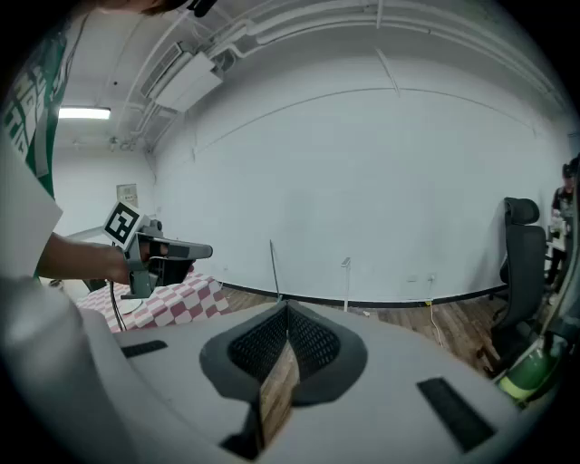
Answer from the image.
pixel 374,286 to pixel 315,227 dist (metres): 0.84
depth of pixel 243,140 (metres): 1.32
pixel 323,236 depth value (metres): 1.26
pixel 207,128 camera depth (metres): 1.47
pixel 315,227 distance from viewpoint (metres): 1.27
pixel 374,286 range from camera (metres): 1.17
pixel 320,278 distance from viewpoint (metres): 1.37
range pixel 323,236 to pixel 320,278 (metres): 0.46
